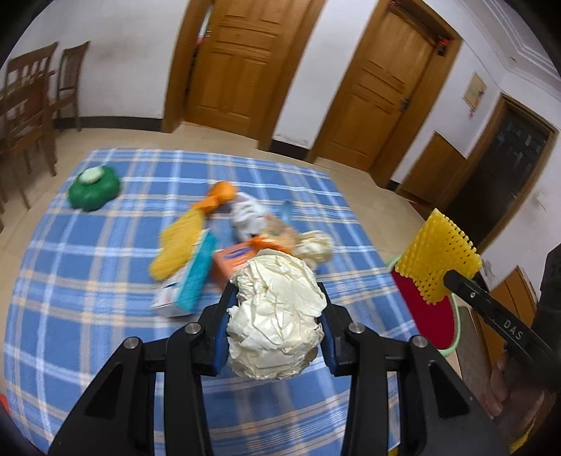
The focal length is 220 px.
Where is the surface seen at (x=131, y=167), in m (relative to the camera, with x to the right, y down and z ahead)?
(-0.265, -0.117, 0.311)

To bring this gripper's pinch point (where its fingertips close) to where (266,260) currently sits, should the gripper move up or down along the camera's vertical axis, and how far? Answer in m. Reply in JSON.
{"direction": "up", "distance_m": 0.020}

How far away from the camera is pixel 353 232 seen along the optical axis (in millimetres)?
373

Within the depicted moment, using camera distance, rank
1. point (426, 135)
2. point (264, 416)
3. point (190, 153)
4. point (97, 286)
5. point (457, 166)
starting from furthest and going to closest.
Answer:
point (457, 166)
point (426, 135)
point (190, 153)
point (97, 286)
point (264, 416)

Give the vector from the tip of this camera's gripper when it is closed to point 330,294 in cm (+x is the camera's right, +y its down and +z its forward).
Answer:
(6.7, 4.4, 13.2)

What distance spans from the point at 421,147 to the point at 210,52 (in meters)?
2.27

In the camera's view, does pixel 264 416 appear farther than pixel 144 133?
No

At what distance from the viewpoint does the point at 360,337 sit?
2.73 inches

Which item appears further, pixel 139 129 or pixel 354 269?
pixel 139 129

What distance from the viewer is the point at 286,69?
52.08 inches

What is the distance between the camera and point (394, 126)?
1.90 m

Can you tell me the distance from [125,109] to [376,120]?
2.44 m

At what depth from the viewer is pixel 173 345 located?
0.06m

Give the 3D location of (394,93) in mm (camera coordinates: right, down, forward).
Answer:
(1174, -1401, 1620)

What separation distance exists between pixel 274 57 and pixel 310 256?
6.085ft

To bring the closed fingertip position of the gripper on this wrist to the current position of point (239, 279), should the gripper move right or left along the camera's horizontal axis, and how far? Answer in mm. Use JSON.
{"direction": "left", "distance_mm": 19}

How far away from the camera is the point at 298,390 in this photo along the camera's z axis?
0.17 m

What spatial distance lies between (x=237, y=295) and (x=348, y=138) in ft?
7.41

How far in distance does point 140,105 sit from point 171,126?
37.9cm

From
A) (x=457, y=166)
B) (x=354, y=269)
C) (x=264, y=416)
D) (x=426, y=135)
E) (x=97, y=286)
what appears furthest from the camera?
(x=457, y=166)

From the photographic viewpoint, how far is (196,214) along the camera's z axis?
0.23 meters

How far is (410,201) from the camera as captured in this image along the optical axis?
226.1 centimetres

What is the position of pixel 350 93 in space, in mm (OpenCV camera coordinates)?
(674, -1288, 1629)

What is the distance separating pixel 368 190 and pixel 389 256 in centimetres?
85.5

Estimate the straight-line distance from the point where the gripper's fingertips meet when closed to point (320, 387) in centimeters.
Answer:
13.6

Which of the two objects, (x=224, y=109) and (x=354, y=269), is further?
(x=224, y=109)

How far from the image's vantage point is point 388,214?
1769 mm
